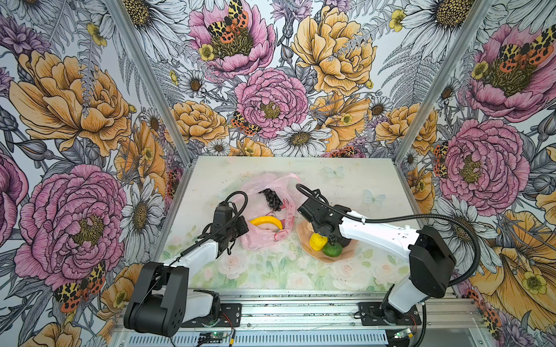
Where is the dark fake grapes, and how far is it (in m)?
(274, 202), 1.020 m
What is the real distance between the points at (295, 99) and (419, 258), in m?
0.80
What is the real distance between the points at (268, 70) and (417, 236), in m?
0.80
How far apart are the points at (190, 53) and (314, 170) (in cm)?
78.1
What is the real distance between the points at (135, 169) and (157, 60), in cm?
43.8
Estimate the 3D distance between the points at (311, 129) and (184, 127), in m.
0.64
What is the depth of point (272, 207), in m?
1.01
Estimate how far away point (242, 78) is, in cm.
93.0
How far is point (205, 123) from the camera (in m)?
1.09
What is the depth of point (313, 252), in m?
0.88
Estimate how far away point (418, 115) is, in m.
1.05
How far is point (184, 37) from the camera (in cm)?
81.3
